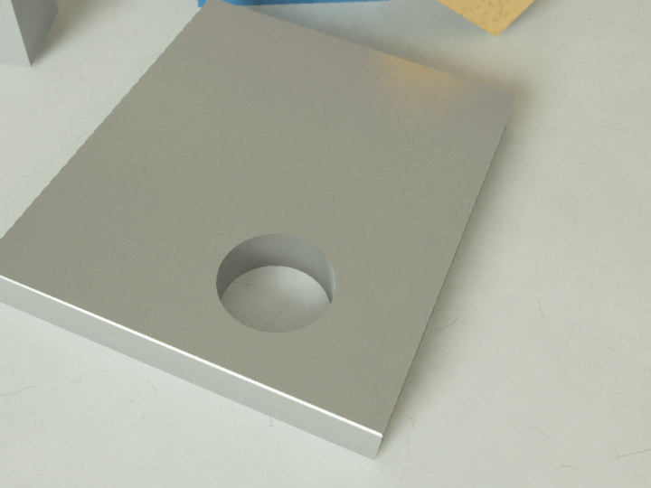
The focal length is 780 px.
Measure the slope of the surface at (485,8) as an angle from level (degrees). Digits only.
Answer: 90
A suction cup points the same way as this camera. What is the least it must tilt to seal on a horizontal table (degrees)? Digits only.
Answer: 37
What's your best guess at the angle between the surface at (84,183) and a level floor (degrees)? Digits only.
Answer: 0
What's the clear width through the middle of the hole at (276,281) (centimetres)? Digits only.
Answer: 4.1
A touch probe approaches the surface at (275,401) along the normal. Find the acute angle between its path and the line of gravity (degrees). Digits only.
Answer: 90
